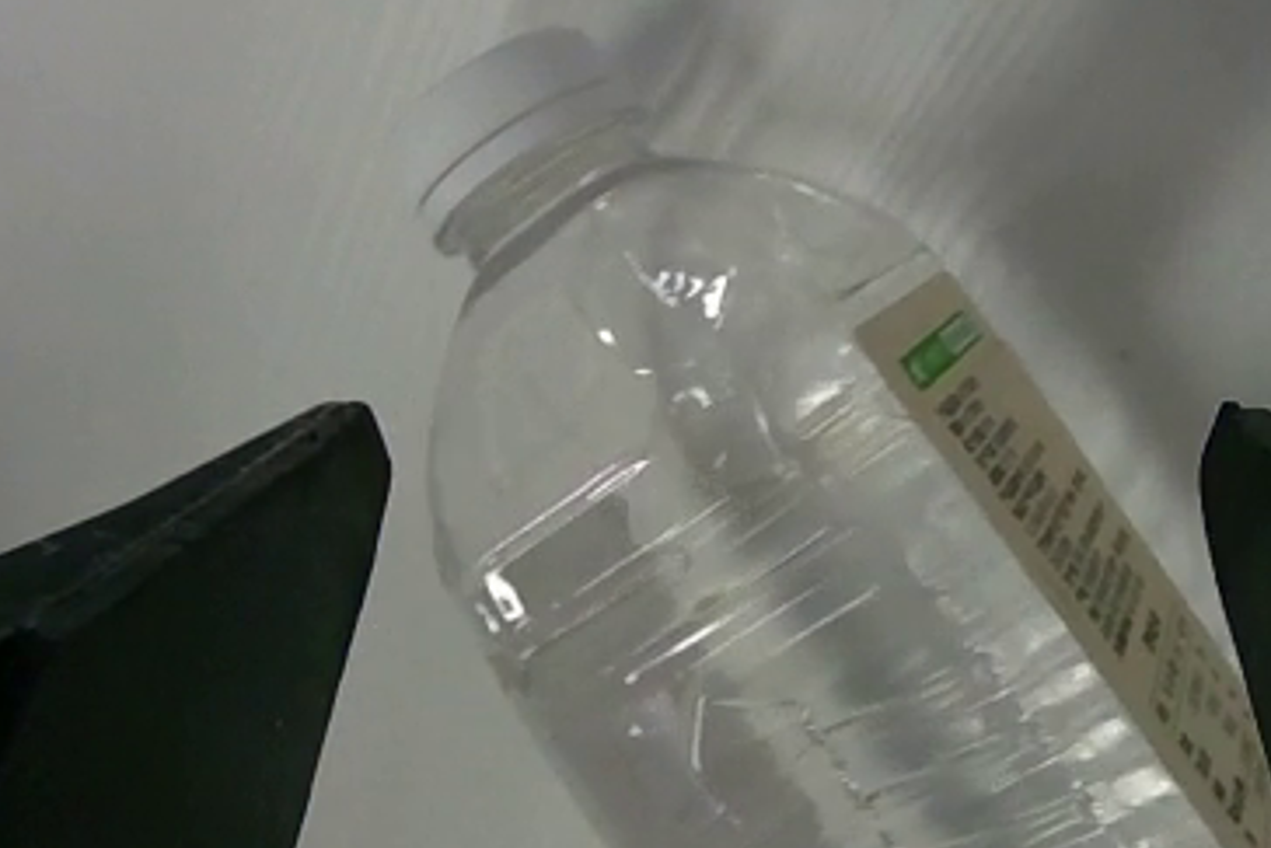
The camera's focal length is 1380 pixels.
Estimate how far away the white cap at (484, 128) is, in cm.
21.7
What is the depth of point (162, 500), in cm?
10.9
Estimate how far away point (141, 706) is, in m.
0.095
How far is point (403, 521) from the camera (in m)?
0.296
